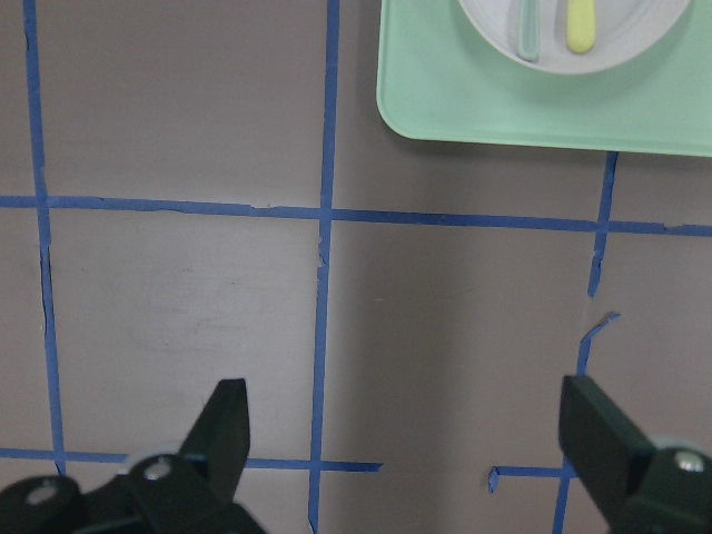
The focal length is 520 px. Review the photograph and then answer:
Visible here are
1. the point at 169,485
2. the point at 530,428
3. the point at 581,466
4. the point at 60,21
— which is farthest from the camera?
the point at 530,428

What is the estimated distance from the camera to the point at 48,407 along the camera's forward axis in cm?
47.3

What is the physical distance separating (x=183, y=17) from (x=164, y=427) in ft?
1.16

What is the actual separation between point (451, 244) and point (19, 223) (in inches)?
14.46

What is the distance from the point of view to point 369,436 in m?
0.48

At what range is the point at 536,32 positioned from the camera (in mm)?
414

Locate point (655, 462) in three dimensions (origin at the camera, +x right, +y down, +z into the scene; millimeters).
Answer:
(57, 39, 102)

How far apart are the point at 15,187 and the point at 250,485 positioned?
0.34 meters

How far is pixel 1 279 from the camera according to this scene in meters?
0.45

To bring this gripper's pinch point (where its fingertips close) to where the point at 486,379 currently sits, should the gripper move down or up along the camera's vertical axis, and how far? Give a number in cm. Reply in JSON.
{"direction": "down", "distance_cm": 6.6}

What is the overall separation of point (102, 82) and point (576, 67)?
1.253 ft

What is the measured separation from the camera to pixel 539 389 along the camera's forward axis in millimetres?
478

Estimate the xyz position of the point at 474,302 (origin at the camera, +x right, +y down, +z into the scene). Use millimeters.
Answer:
(97, 33, 461)

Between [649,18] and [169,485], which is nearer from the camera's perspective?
[169,485]

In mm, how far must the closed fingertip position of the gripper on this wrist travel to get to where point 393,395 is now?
328

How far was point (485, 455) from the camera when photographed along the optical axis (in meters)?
0.49

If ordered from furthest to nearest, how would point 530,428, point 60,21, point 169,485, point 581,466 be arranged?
point 530,428 > point 60,21 > point 581,466 > point 169,485

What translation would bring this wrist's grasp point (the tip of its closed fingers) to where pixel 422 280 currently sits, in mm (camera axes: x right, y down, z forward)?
(39, -25, 297)

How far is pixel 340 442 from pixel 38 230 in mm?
323

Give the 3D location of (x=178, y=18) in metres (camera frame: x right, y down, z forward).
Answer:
(-0.147, -0.195, 0.410)

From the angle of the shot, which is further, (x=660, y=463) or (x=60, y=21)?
(x=60, y=21)

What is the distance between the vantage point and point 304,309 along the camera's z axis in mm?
459

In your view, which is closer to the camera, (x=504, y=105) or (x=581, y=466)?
(x=581, y=466)

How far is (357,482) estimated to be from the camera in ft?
1.62

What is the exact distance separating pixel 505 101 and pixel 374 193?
130mm

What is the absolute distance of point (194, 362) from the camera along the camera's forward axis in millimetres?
466

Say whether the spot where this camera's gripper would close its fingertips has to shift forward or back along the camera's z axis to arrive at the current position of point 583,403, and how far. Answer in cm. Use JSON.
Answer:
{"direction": "back", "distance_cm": 3.1}
